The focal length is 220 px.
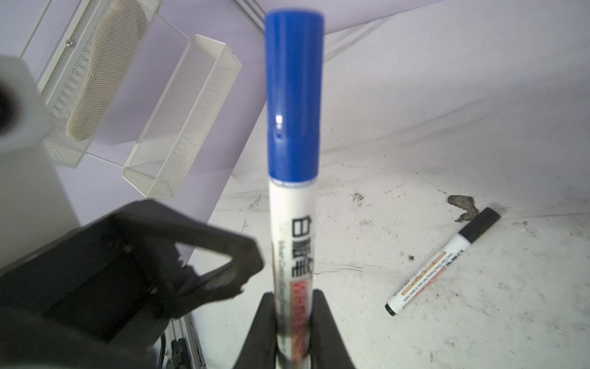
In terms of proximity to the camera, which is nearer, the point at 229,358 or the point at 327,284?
the point at 327,284

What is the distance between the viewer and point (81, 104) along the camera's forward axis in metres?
0.336

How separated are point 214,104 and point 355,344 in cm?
45.4

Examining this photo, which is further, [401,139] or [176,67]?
[176,67]

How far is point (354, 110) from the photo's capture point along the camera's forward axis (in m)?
0.375

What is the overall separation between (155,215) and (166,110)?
484 mm

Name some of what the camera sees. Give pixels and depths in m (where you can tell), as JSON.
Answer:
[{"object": "black-capped pen", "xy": [443, 262], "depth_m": 0.215}, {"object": "bench", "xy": [504, 325], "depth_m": 0.185}, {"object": "mesh baskets", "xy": [183, 124]}, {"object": "blue cap", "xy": [293, 91], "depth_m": 0.044}, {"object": "blue-capped pen", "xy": [292, 218], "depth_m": 0.055}]

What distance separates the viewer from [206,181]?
63.0cm

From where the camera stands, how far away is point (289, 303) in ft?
0.212

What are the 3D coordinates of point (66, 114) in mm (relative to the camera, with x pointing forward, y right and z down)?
(325, -355, -102)

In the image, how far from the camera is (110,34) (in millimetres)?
329

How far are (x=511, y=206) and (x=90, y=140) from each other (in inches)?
23.39

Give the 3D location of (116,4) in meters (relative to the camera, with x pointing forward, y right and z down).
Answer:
(0.320, -0.275, -0.259)

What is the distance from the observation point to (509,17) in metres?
0.253

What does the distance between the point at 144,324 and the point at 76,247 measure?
52mm

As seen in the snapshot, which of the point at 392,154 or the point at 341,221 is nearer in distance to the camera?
the point at 392,154

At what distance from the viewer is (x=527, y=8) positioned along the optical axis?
244 millimetres

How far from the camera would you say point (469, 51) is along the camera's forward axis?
27.3 cm
